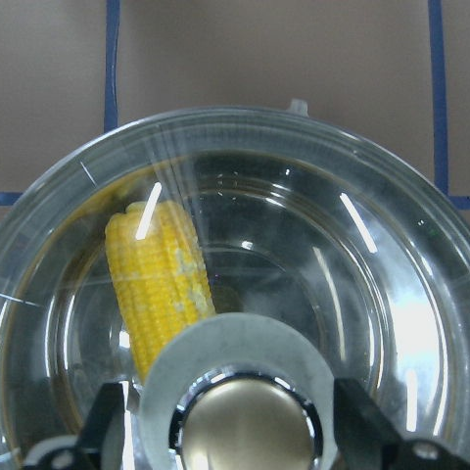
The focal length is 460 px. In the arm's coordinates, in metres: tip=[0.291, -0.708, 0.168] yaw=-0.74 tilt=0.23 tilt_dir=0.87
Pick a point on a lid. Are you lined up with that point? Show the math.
Lid: pixel (327, 240)
Going straight down, the gripper lands at: (227, 398)
Gap right in the image ≈ 0.065 m
Gap up in the image ≈ 0.065 m
Image right, in the arm's axes = (cos(yaw), sin(yaw)) = (cos(-0.74), sin(-0.74)) = (0.738, -0.674)
Image up, in the arm's axes = (-sin(yaw), cos(yaw)) = (0.674, 0.738)
Move = gap right * image right + gap up * image up = 0.065 * (0.738, -0.674) + 0.065 * (0.674, 0.738) = (0.092, 0.004) m
Goal = tip + move = (0.291, -0.708) + (0.092, 0.004) = (0.383, -0.704) m
Distance to move = sqrt(0.092^2 + 0.004^2) = 0.092 m
Lined up (within 0.02 m)? 0.092 >= 0.02, so no
